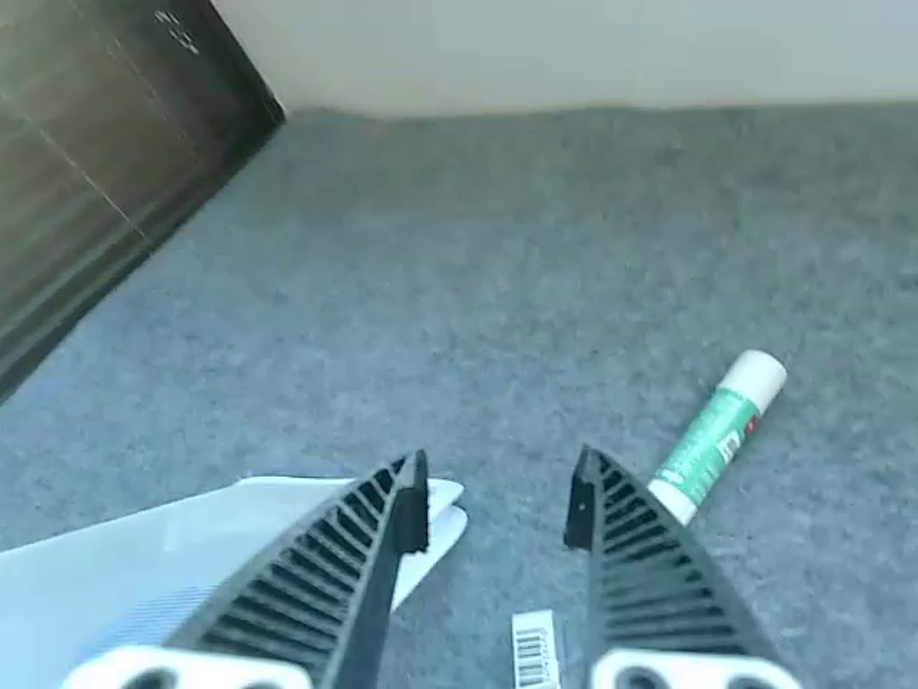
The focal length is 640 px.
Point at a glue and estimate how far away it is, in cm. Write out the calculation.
Pixel: (713, 435)
Edge pixels: (695, 418), (737, 447)
Apparent span = sqrt((737 - 695)^2 + (447 - 418)^2) = 51 px
True span ≈ 2.0 cm
Depth = focal length * true span / apparent span = 640 * 2.0 / 51 = 25.1 cm
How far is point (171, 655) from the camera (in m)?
0.074
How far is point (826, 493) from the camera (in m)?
0.243
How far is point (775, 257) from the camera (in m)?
0.322
